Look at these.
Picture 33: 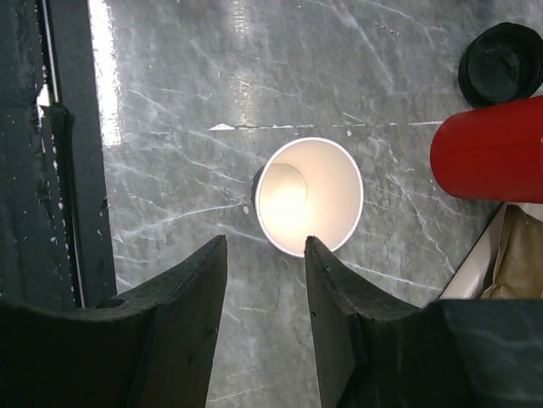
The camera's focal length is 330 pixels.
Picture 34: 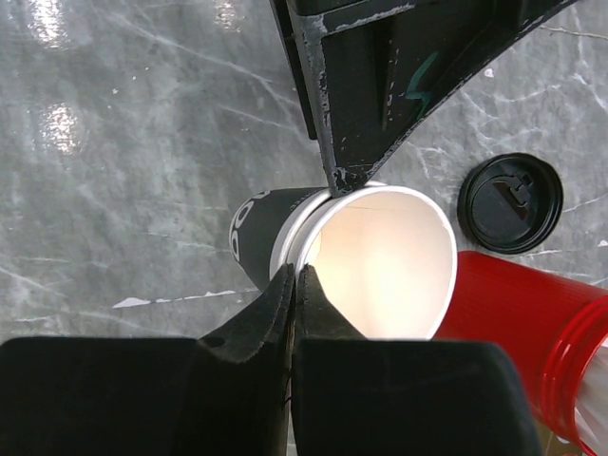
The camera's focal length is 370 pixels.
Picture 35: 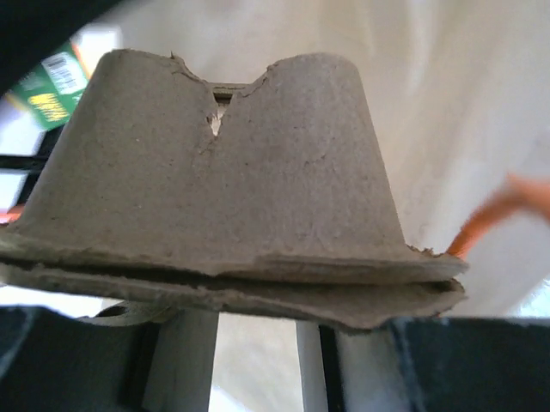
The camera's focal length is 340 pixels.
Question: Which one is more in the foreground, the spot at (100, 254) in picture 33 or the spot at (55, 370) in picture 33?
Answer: The spot at (55, 370) in picture 33, I think.

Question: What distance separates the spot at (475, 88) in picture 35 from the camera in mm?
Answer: Its depth is about 313 mm.

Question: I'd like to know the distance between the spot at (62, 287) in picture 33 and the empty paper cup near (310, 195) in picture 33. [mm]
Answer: Roughly 259 mm.

